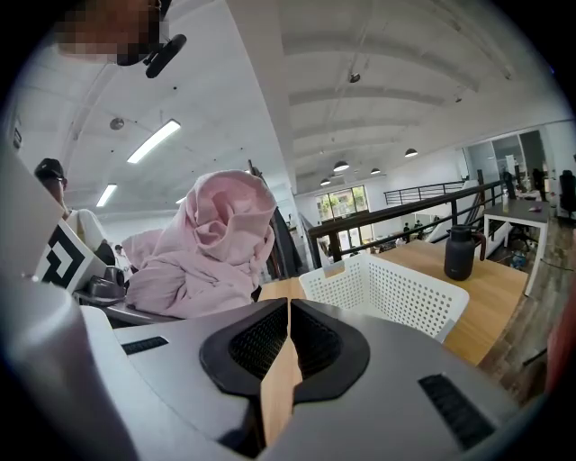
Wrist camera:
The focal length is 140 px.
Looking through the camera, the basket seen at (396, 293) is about 0.30 m away.
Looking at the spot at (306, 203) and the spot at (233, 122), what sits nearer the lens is the spot at (233, 122).
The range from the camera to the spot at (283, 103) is 0.95 m.
